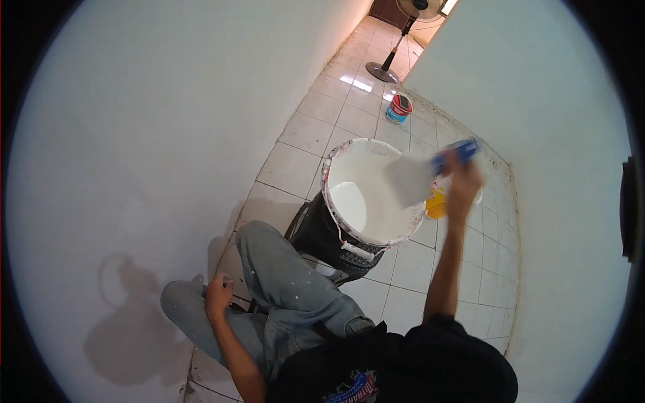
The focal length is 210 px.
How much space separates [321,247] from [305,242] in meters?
0.066

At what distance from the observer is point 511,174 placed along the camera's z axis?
5.765 feet

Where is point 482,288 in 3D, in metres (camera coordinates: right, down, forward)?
(1.279, 0.635, 1.191)

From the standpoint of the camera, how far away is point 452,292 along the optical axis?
301 millimetres

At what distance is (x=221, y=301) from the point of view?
0.403 m

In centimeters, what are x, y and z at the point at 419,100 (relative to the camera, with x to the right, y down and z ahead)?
(103.9, -116.5, 181.1)

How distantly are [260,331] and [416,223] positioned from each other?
471 millimetres

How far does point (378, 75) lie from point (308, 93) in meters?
1.005

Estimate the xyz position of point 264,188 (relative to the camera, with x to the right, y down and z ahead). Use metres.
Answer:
(-0.326, -0.116, 1.113)

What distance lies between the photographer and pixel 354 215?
64.3cm

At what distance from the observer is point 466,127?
1.950 m

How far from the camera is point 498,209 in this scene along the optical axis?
1557 millimetres

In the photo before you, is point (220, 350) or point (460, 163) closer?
point (460, 163)

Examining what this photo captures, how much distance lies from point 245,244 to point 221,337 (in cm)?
24.7

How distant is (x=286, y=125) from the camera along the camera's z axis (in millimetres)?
1293

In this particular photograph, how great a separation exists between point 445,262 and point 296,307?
34.2cm

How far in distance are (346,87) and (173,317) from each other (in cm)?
190.9

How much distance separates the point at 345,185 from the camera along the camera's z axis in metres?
0.652

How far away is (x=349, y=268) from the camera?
627mm
